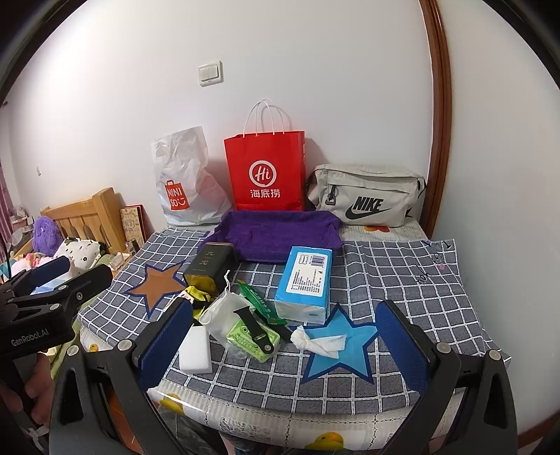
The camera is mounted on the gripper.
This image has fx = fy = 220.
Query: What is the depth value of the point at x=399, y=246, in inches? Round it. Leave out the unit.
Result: 22
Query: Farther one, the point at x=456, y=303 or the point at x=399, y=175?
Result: point at x=399, y=175
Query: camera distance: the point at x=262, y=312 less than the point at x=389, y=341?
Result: no
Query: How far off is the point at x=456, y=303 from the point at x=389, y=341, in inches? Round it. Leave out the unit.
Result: 17
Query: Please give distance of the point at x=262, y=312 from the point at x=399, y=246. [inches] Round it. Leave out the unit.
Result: 17
